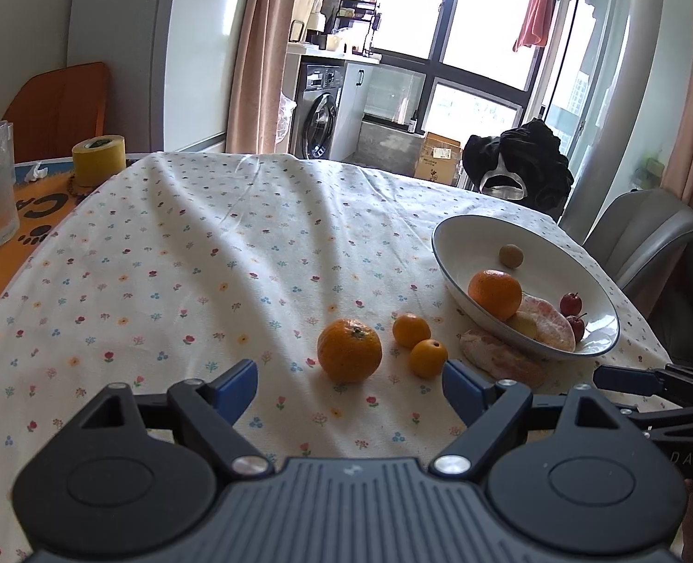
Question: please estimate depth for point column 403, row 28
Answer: Looks like 224 cm.

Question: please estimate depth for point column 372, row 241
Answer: Looks like 35 cm.

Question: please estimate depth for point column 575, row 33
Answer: Looks like 136 cm.

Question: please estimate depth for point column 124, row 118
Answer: Looks like 77 cm.

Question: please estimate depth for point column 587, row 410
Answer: Looks like 7 cm.

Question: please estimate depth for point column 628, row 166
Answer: Looks like 96 cm.

